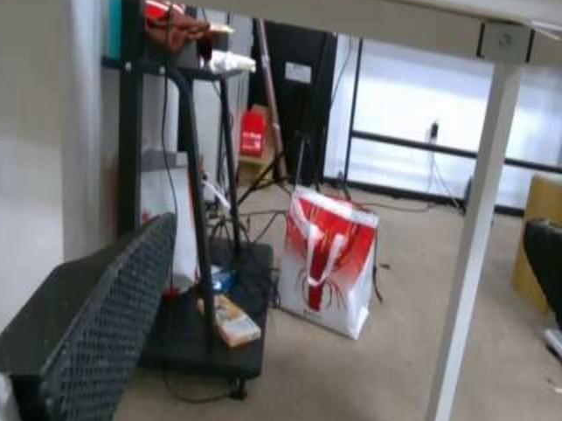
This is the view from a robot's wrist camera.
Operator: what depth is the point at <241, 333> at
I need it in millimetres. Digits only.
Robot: 1086
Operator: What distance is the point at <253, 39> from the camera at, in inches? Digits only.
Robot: 108.2
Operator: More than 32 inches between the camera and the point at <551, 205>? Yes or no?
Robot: Yes
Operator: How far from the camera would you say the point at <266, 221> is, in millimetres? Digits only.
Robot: 2111
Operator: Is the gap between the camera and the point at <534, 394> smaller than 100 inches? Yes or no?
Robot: Yes
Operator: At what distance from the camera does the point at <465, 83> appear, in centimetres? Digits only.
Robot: 283.1
